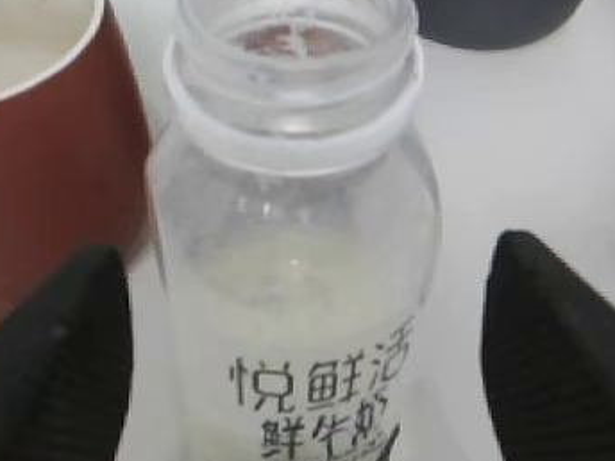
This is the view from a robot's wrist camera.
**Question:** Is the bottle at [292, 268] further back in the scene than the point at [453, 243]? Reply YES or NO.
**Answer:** NO.

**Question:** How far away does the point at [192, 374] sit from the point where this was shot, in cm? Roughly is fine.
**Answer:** 16cm.

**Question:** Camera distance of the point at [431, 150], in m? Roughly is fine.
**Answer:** 0.30m.

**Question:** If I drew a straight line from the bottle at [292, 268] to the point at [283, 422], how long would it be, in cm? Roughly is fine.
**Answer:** 4cm.

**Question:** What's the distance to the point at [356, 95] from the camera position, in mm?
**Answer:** 122mm.

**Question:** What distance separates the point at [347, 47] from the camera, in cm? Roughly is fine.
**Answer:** 13cm.

